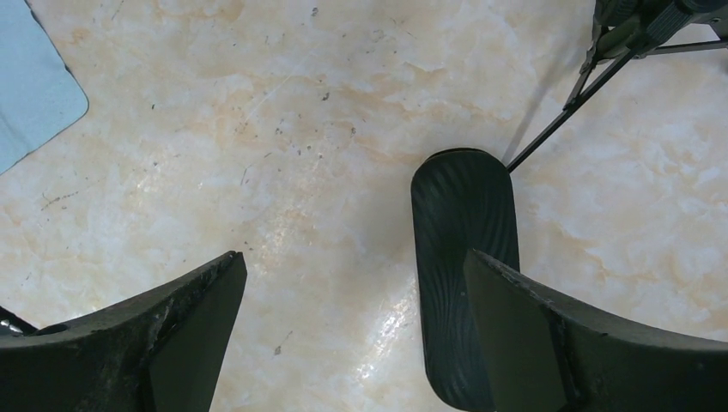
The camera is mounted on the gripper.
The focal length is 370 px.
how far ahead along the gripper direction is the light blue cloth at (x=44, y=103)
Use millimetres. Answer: 149
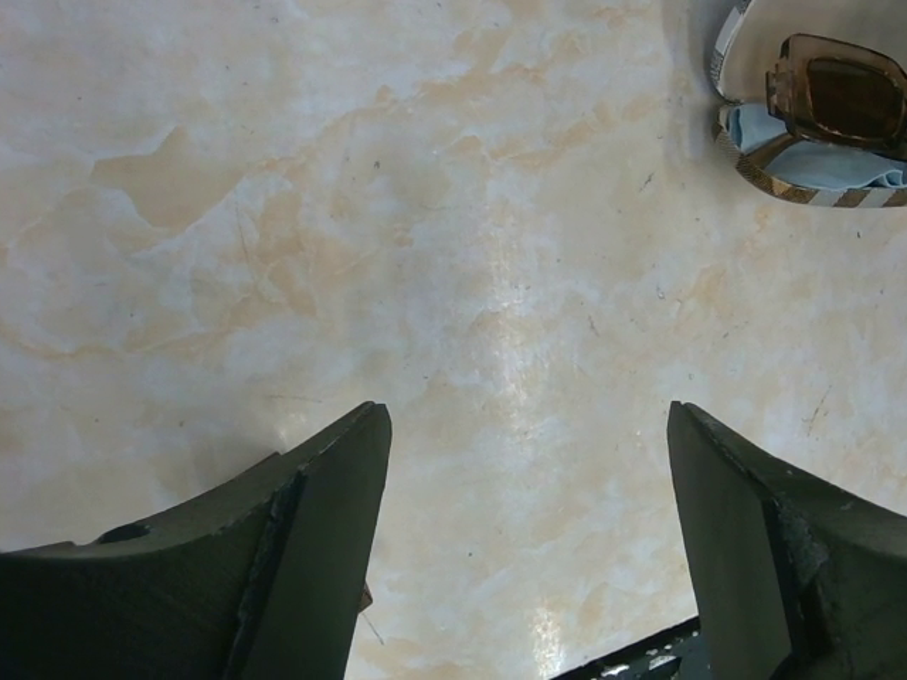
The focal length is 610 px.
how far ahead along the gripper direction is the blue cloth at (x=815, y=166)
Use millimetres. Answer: 139
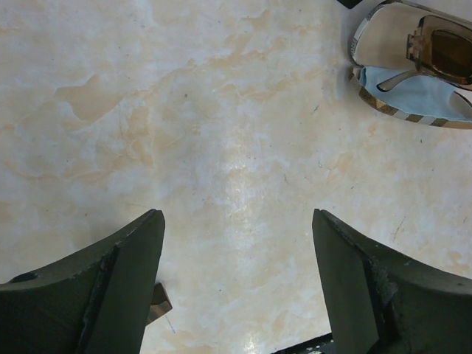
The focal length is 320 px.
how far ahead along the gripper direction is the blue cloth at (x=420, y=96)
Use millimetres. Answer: 157
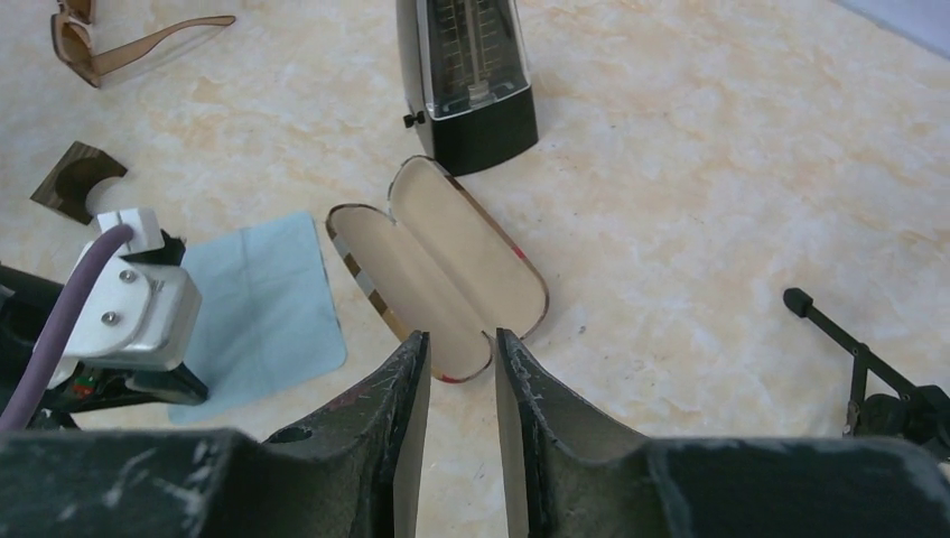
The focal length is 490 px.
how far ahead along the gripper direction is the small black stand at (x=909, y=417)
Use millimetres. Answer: 19
